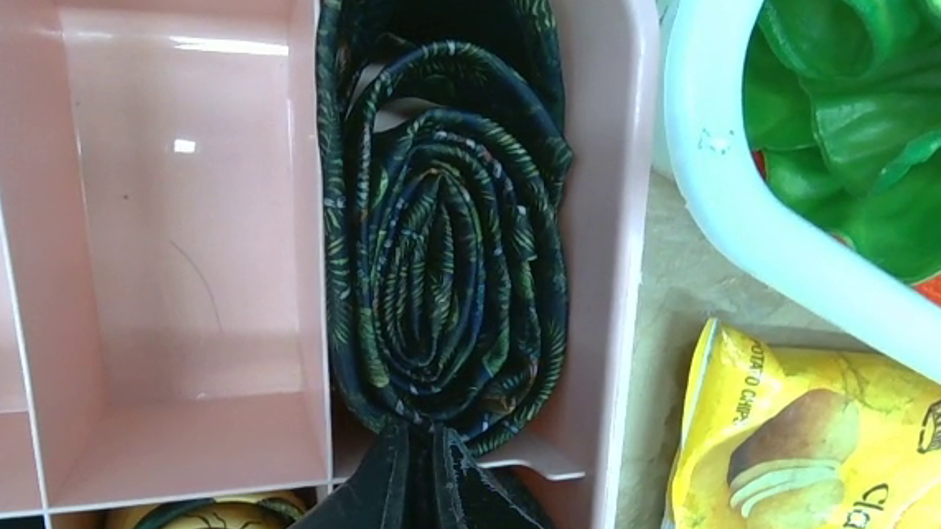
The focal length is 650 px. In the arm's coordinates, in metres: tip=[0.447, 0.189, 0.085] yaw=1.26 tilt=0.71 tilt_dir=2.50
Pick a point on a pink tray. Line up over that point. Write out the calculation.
Pink tray: at (107, 318)
Where the gripper would land: (419, 439)
Gap right in the picture ≈ -0.076 m
Gap up in the picture ≈ 0.022 m
Picture right, in the arm's axes = (cos(yaw), sin(yaw)) = (cos(1.26), sin(1.26)) = (0.306, 0.952)
Picture up, in the arm's axes = (-sin(yaw), cos(yaw)) = (-0.952, 0.306)
Move = gap right × picture right + gap up × picture up = -0.076 × (0.306, 0.952) + 0.022 × (-0.952, 0.306) = (-0.044, -0.066) m
Goal = tip + move = (0.447, 0.189) + (-0.044, -0.066) = (0.403, 0.123) m
Distance to move = √((-0.044)² + (-0.066)²) = 0.079 m
Lined up already (within 0.02 m)? 0.079 ≥ 0.02, so no
